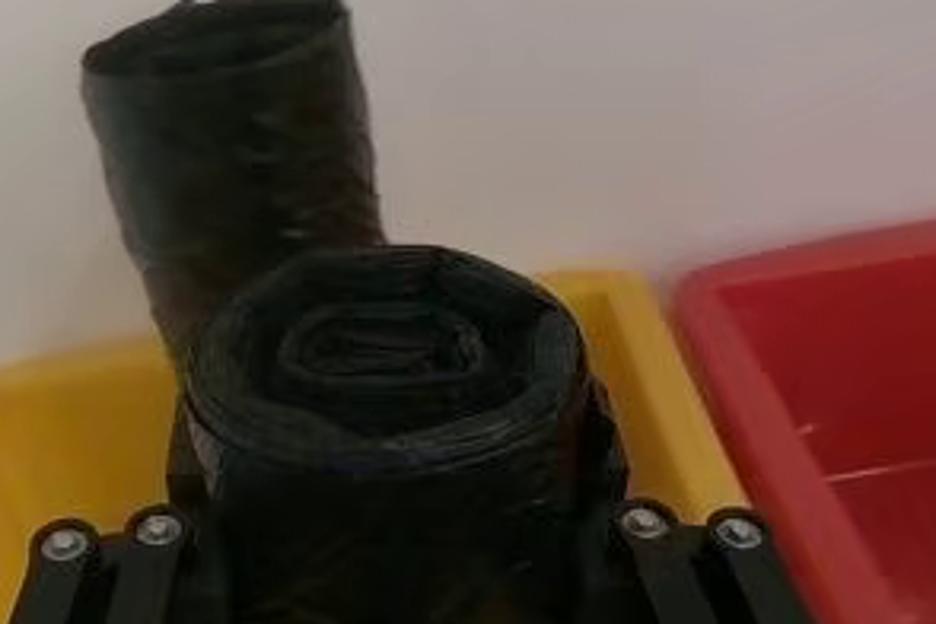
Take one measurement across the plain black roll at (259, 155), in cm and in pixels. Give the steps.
Actual size ≈ 5.2 cm
Endpoints: (109, 198), (369, 124)
Size in the image = √((369 - 109)² + (198 - 124)²) = 270 px
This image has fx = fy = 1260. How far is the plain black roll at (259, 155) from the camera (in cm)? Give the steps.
Depth = focal length × actual size / size in the image = 1260 × 5.2 / 270 = 24.3 cm
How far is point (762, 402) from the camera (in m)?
0.28
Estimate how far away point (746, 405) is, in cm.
28.1
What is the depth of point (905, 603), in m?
0.31
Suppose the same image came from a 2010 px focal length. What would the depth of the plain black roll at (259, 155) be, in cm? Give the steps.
Depth = focal length × actual size / size in the image = 2010 × 5.2 / 270 = 38.7 cm
